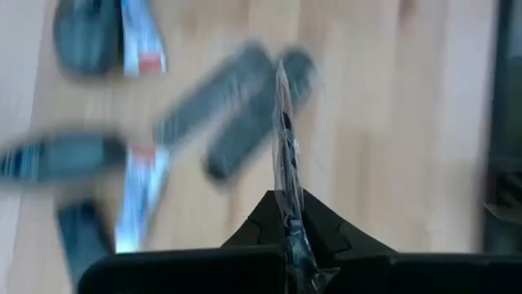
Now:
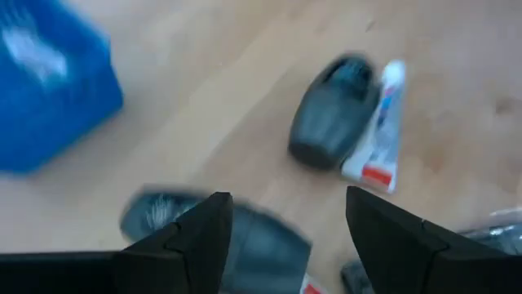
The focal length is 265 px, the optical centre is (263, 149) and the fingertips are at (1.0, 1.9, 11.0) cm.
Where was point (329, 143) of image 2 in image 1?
[91, 57]
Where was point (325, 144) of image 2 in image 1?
[87, 60]
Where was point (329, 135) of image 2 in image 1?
[87, 52]
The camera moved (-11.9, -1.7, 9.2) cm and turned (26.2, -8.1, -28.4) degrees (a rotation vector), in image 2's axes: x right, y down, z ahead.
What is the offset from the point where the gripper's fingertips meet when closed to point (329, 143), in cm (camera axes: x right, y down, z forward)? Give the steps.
In image 1: (91, 57)
Lens distortion: small
With the camera's turn undone = (91, 57) rotated by (-26.2, 8.1, 28.4) degrees = (179, 128)
Disparity in x = 179 − 329 = -150 px
Pixels from centre = 179 − 263 = -84 px
Depth = (focal length × move right − pixels from centre × move ahead) ÷ disparity = (265 × (-11.9) − (-84) × 9.2) ÷ (-150) = (-3153.5 − (-772.8)) ÷ (-150) = -2380.7 ÷ (-150) = 15.9 cm
Right of the camera = (x − centre x) × depth ÷ focal length = (329 − 263) × 15.9 ÷ 265 = 4.0 cm
Down from the camera = (y − centre y) × depth ÷ focal length = (143 − 149) × 15.9 ÷ 265 = -0.4 cm
From the fingertips = (right, down, depth) − fingertips = (4.0, -0.4, 15.9) − (1.0, 1.9, 11.0) = (3.0, -2.3, 4.9) cm
Would closing now pinch that exact spot? no
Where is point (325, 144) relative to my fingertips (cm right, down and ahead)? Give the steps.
In image 1: (87, 60)
Lens distortion: small
With the camera's turn undone = (87, 60) rotated by (-26.2, 8.1, 28.4) degrees = (175, 129)
Disparity in x = 175 − 325 = -150 px
Pixels from centre = 175 − 263 = -88 px
Depth = (focal length × move right − pixels from centre × move ahead) ÷ disparity = (265 × (-11.9) − (-88) × 9.2) ÷ (-150) = (-3153.5 − (-809.6)) ÷ (-150) = -2343.9 ÷ (-150) = 15.6 cm
Right of the camera = (x − centre x) × depth ÷ focal length = (325 − 263) × 15.6 ÷ 265 = 3.6 cm
Down from the camera = (y − centre y) × depth ÷ focal length = (144 − 149) × 15.6 ÷ 265 = -0.3 cm
From the fingertips = (right, down, depth) − fingertips = (3.6, -0.3, 15.6) − (1.0, 1.9, 11.0) = (2.6, -2.2, 4.6) cm
Would closing now pinch that exact spot? no
